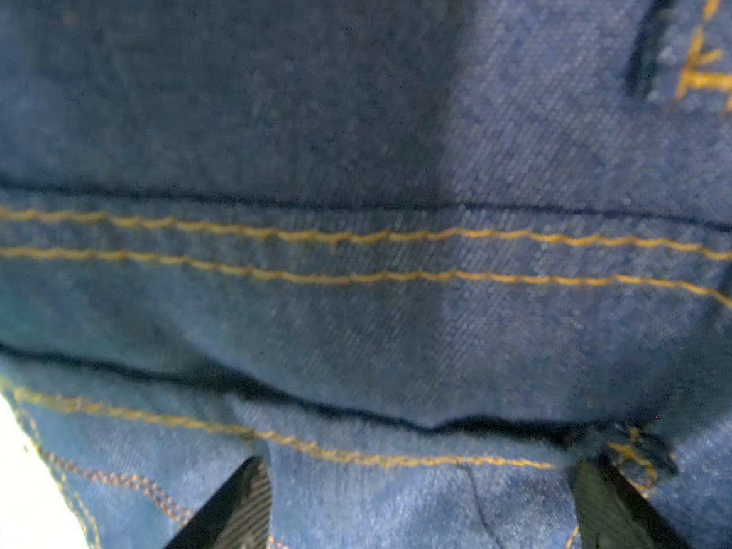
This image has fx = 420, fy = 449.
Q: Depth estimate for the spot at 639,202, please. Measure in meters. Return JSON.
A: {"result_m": 0.057}
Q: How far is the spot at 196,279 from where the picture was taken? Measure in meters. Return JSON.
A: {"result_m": 0.086}
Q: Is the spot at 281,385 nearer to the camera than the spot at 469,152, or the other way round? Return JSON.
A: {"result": "spot at 469,152"}
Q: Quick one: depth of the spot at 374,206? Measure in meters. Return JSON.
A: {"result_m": 0.070}
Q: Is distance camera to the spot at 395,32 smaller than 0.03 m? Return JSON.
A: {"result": false}
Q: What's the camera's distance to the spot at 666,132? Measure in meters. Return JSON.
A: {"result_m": 0.051}
